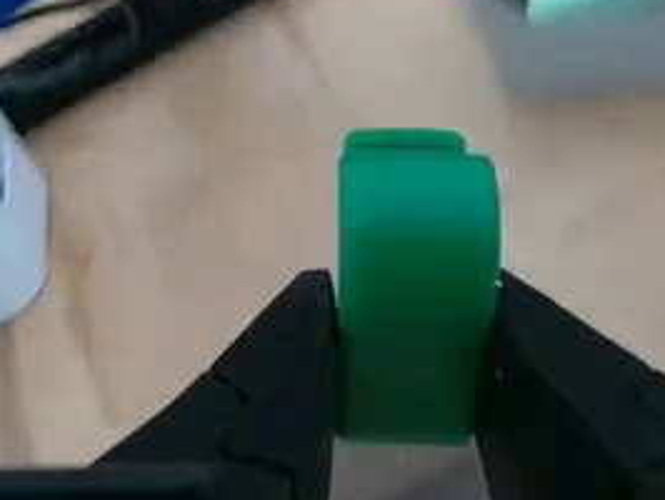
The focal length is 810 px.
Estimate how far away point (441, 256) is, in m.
0.087
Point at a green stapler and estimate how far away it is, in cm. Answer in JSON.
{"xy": [416, 288], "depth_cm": 8.8}
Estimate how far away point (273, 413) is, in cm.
6.6
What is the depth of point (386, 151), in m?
0.095
